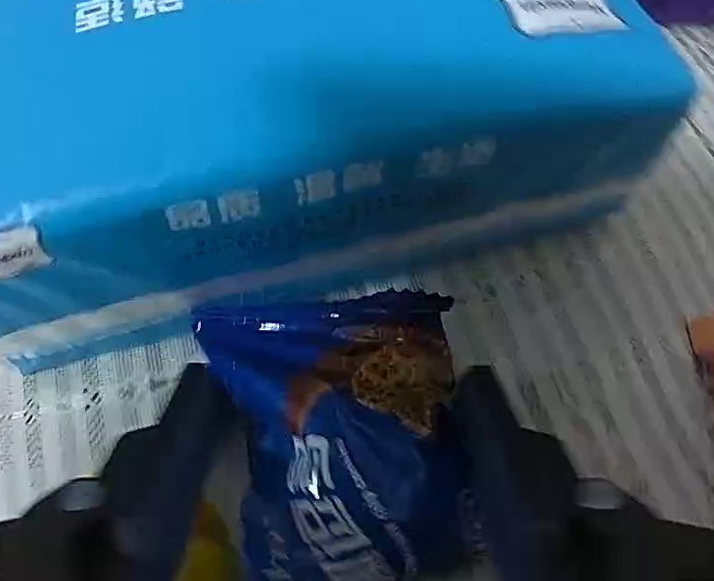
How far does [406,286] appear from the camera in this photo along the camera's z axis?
0.454 feet

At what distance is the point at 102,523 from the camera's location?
72 millimetres

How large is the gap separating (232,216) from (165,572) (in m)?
0.055

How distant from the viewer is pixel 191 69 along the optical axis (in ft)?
0.298

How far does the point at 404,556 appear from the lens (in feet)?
0.335

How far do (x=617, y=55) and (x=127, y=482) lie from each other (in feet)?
0.366

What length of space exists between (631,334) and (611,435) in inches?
1.04

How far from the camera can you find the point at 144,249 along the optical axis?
3.67 inches

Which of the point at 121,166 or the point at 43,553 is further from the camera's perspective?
the point at 121,166

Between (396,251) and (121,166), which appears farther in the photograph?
(396,251)

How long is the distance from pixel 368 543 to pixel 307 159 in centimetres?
6.7

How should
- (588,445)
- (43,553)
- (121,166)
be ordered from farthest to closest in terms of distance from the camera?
(588,445), (121,166), (43,553)

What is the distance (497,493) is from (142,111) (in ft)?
0.263

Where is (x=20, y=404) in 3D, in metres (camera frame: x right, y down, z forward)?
(-0.077, 0.028, 0.122)

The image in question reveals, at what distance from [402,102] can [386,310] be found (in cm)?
4.6

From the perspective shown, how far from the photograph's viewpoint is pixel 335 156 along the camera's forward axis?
90 mm

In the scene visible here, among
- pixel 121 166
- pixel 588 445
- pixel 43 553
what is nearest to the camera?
pixel 43 553

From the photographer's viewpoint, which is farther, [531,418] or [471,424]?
[531,418]

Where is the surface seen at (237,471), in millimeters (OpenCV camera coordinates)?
(-23, 35, 111)

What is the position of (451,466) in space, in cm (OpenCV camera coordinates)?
(1.7, 3.2, 10.6)

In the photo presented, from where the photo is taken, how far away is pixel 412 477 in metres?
0.103

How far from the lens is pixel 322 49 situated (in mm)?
94

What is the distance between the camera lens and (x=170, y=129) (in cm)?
8.7
